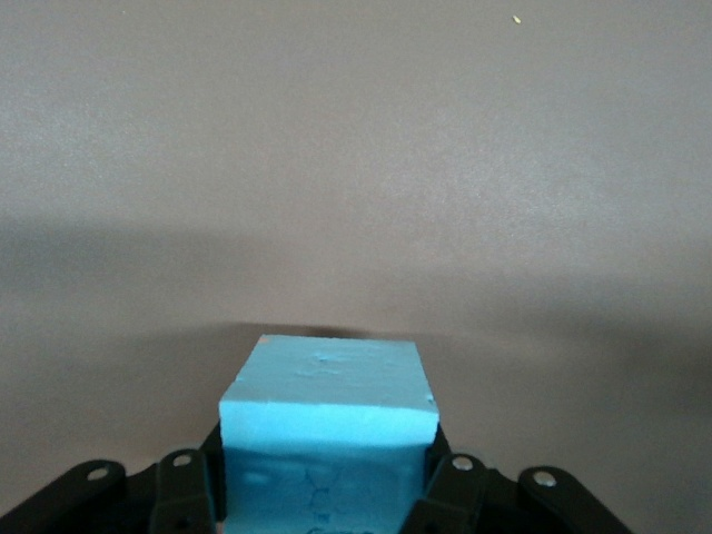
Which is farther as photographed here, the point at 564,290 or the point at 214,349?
the point at 564,290

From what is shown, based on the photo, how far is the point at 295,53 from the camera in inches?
7.72

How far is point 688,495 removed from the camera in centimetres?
25.3

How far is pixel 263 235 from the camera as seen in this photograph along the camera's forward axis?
0.204 metres

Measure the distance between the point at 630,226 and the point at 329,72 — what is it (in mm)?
175

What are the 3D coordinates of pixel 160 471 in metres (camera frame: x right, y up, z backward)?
(-0.051, -0.051, -0.109)

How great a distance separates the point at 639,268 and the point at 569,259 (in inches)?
1.66

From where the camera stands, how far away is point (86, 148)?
18.9 cm

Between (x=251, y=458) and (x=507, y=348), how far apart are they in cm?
15.2

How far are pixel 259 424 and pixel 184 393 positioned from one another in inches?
4.20

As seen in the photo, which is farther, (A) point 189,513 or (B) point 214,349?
(B) point 214,349

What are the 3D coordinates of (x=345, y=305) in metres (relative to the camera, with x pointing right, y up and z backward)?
(-0.007, -0.017, -0.213)

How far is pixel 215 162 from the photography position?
19.7 cm

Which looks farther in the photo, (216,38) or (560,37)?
(560,37)

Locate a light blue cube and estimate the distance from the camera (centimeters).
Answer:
(325, 428), 12.0 centimeters

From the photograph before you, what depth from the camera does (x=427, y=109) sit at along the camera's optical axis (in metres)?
0.207

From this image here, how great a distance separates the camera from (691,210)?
0.231 metres

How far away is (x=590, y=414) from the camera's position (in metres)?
0.239
